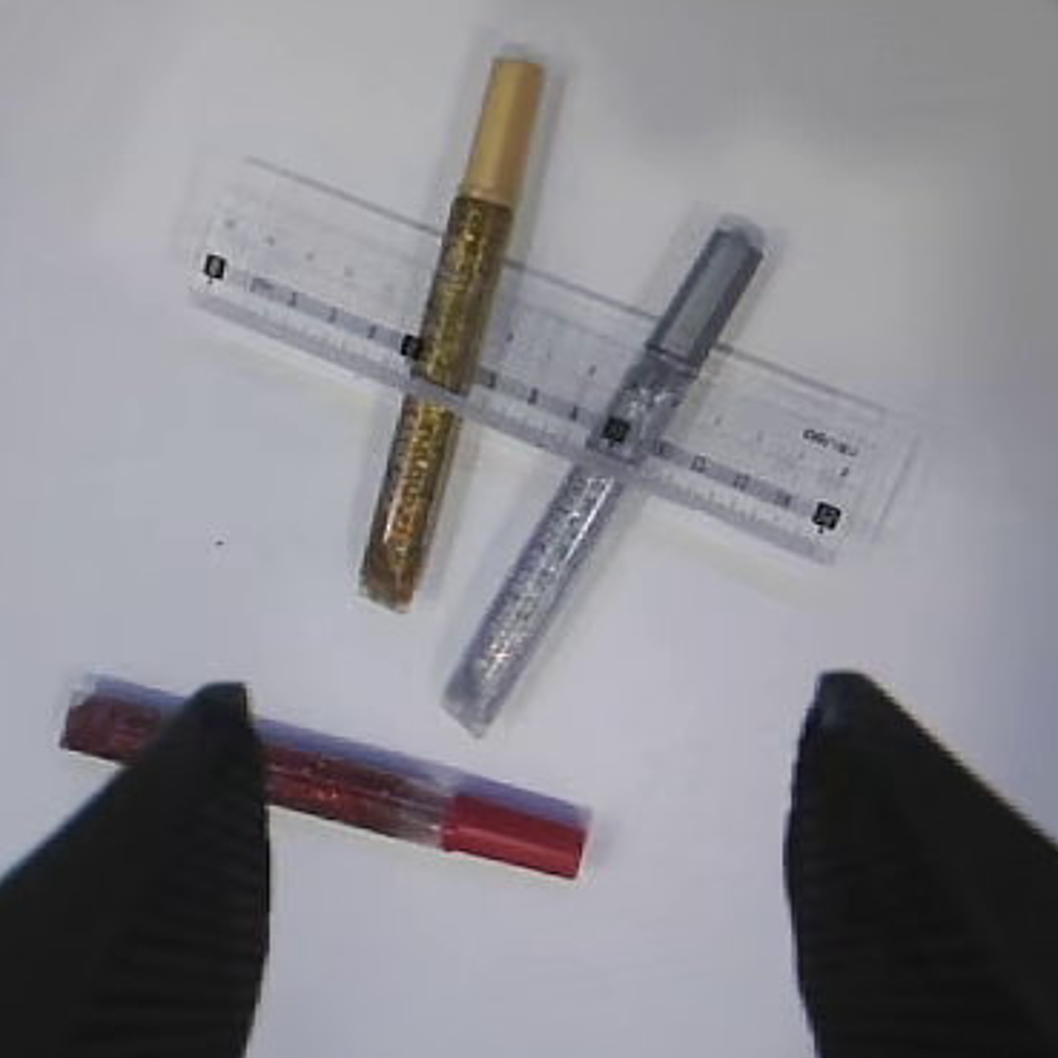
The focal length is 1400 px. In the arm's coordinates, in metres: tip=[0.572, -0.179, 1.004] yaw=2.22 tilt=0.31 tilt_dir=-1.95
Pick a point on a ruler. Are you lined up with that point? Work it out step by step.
Ruler: pixel (543, 356)
Going straight down, the gripper lands at: (650, 394)
Gap right in the image ≈ -0.026 m
Gap up in the image ≈ 0.007 m
Image right, in the arm's axes = (cos(yaw), sin(yaw)) = (cos(2.22), sin(2.22)) = (-0.605, 0.797)
Image up, in the arm's axes = (-sin(yaw), cos(yaw)) = (-0.797, -0.605)
Move = gap right * image right + gap up * image up = -0.026 * (-0.605, 0.797) + 0.007 * (-0.797, -0.605) = (0.010, -0.025) m
New position = tip + move = (0.572, -0.179) + (0.010, -0.025) = (0.582, -0.204) m
Distance to move = sqrt(0.010^2 + (-0.025)^2) = 0.027 m
Lined up (within 0.02 m)? 0.027 >= 0.02, so no
